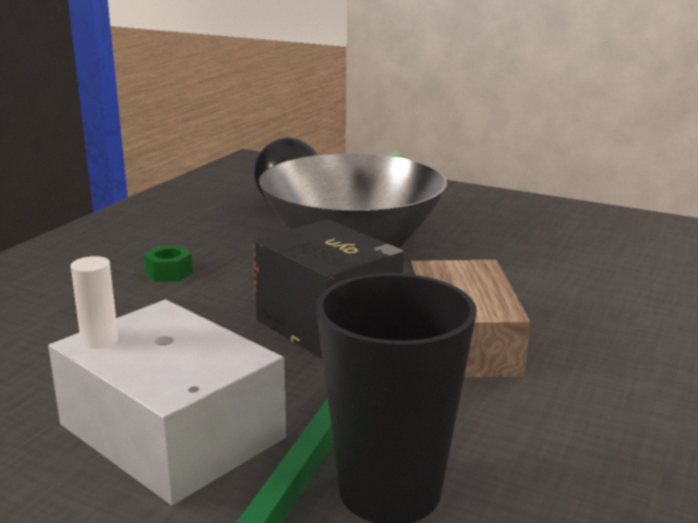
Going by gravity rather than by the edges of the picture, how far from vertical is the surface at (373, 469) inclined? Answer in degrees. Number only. 6
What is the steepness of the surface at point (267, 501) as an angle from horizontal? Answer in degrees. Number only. 0
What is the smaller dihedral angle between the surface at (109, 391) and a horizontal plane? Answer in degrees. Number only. 89
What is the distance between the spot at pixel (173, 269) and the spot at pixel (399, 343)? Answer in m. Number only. 0.336
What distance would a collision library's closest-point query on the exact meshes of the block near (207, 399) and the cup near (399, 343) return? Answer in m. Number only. 0.040
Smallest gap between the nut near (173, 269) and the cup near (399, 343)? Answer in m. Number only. 0.263
